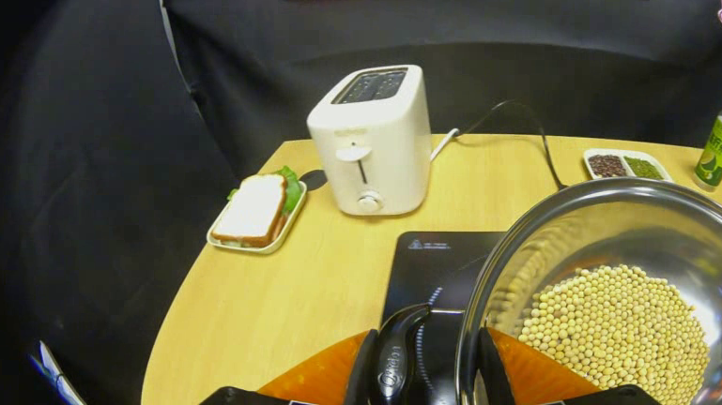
**Question:** Which is nearer to us in this shot, the spot at pixel 407,199 or the spot at pixel 253,43?
**Answer:** the spot at pixel 407,199

**Question:** For this photo, is the spot at pixel 603,48 or the spot at pixel 579,199 closer to the camera?
**Answer:** the spot at pixel 579,199

**Question:** Is the spot at pixel 437,67 more than 100 cm from where the picture was taken?
**Answer:** no

**Question:** From the camera, how far is the spot at pixel 647,36 in centimetres?
**Answer:** about 28.1 cm

**Question:** Estimate depth: the spot at pixel 516,234. Answer in centimetres.
**Answer:** about 15.1 cm

**Question:** Give the 3D distance separating the spot at pixel 253,43 and the spot at pixel 407,199. Answer in centimetres.
**Answer:** about 48.8 cm

**Question:** Estimate the real-world distance between the spot at pixel 437,67 and the spot at pixel 647,36. Answer in centimetres.
**Answer:** about 44.2 cm

